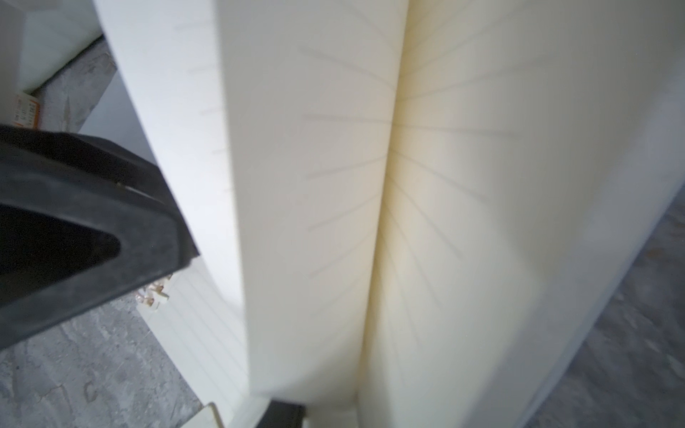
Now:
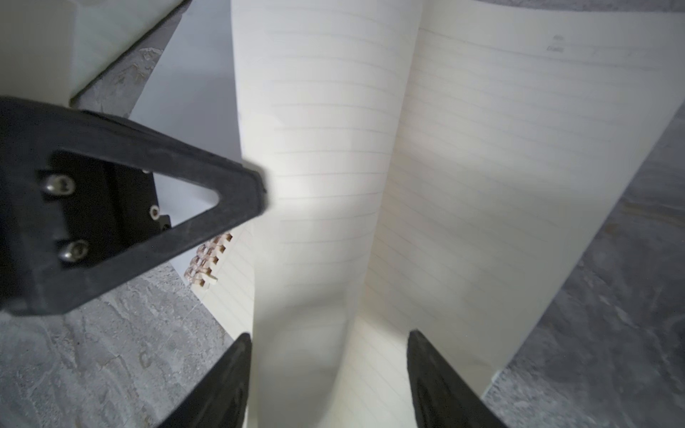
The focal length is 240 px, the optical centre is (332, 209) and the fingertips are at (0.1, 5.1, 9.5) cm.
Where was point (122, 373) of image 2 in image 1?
[63, 407]
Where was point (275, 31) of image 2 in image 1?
out of view
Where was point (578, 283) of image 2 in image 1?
[616, 321]
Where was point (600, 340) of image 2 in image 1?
[649, 399]
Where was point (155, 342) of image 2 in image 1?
[103, 371]
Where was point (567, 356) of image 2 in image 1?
[605, 418]
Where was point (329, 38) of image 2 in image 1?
out of view
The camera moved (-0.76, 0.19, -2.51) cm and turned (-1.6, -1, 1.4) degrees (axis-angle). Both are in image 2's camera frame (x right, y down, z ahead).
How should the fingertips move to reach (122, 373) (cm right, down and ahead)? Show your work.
Match in image 1: (63, 407)
Lens distortion: small
Corrected for the turn = (63, 407) rotated by (1.6, 1, -1.4) degrees = (83, 399)
Shift in x = 83 - 122 = -39 px
Pixels from centre = 83 - 332 = -249 px
Depth = (focal length × move right - pixels from centre × move ahead) / shift = (240 × (-0.76) - (-249) × (-2.51)) / (-39) = (-182.4 - 624.99) / (-39) = -807.39 / (-39) = 20.7 cm
Right of the camera ≈ -18.2 cm
Down from the camera ≈ 13.2 cm
From the fingertips = (right, down, depth) - fingertips = (-18.2, 13.2, 20.7) - (0.1, 5.1, 9.5) = (-18.3, 8.1, 11.2) cm
If I closed now, would that point be between the fingertips? no
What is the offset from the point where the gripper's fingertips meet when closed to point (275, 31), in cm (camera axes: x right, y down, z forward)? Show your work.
Match in image 1: out of view, so can't triangulate
Depth by eye ≈ 8.0 cm
Right of the camera ≈ -1.9 cm
Down from the camera ≈ -5.6 cm
From the fingertips = (right, down, depth) - fingertips = (-1.9, -5.6, 8.0) - (0.1, 5.1, 9.5) = (-2.0, -10.7, -1.5) cm
If I closed now, would that point be between the fingertips? no
